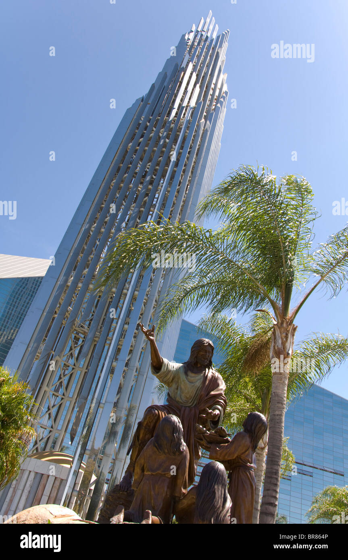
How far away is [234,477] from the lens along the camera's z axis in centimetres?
394

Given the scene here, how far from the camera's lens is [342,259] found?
8344 millimetres

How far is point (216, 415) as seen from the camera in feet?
14.3

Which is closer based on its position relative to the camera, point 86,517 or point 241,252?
point 241,252

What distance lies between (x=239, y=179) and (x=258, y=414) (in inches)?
233

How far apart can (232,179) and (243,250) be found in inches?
64.1

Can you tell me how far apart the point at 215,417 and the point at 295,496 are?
56.6 metres

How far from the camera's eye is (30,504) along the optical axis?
41.9 feet

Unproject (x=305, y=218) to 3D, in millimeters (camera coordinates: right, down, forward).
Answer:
(2908, -1347, 8562)

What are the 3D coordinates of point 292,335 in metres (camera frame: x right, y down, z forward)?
(2.44, 1.14, 7.95)

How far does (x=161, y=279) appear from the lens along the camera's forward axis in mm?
17828

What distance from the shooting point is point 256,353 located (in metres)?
10.4

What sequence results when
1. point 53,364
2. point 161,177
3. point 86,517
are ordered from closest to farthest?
point 86,517
point 53,364
point 161,177

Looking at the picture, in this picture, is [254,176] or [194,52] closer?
[254,176]

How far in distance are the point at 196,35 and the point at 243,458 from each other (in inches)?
1375

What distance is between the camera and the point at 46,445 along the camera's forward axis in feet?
52.4

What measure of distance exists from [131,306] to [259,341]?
8.43 m

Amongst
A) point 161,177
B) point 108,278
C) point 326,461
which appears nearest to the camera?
point 108,278

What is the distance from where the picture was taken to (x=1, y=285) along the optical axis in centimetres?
5506

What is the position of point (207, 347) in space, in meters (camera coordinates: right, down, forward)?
(0.43, 0.87, 4.99)

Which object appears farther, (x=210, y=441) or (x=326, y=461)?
(x=326, y=461)

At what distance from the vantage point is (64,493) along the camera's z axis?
530 inches

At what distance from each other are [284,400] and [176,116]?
20.9 meters
